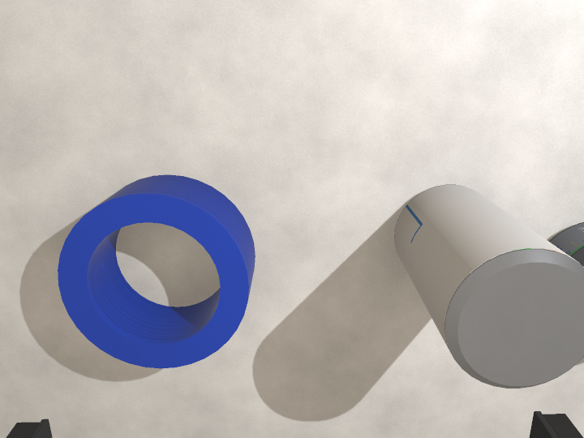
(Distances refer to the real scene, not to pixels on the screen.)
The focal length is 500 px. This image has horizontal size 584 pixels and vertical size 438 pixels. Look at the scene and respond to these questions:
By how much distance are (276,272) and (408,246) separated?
94 millimetres

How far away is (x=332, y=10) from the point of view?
284mm

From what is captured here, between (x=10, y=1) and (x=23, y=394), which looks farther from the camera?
(x=23, y=394)

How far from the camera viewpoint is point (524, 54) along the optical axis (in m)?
0.29

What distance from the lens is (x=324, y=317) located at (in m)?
0.34

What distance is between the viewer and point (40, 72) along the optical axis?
0.29 metres

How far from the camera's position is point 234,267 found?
11.00 inches

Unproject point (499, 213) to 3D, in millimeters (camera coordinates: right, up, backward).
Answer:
(105, 3, -251)

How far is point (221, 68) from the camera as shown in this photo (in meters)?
0.29

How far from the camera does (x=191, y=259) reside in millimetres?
330

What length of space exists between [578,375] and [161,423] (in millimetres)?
305

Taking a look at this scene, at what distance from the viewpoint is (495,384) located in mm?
217

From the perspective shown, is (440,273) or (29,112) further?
(29,112)

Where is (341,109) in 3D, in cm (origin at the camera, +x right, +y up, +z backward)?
(3.0, 6.6, -30.0)

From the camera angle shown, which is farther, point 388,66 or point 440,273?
point 388,66

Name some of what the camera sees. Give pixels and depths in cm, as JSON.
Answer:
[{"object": "can", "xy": [492, 287], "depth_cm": 20.1}]

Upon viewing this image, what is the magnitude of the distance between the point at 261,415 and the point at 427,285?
0.628 feet

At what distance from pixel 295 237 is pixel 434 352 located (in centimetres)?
13.0
